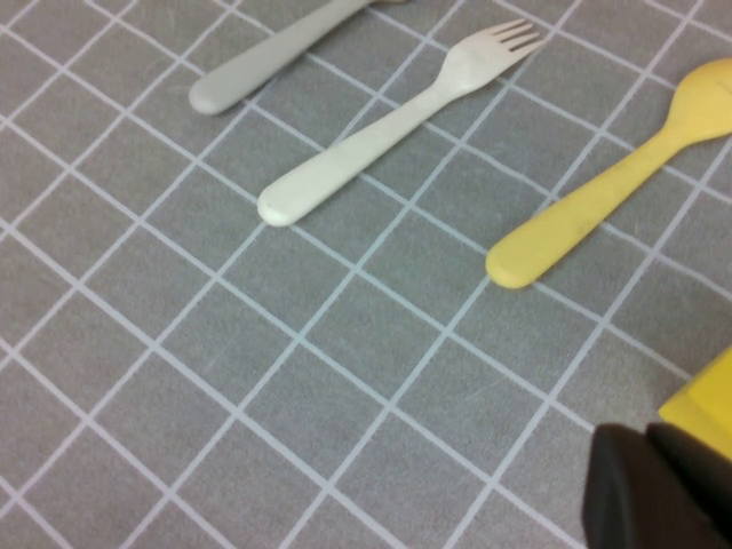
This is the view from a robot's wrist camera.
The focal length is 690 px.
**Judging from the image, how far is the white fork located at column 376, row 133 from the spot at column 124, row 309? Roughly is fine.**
around 14 cm

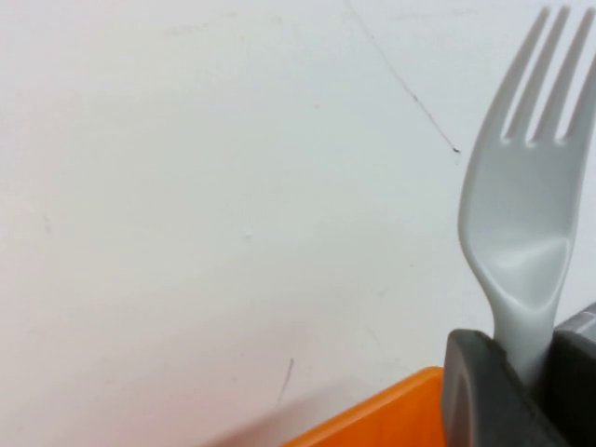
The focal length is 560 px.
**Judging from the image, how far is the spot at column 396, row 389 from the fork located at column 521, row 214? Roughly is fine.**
around 15 cm

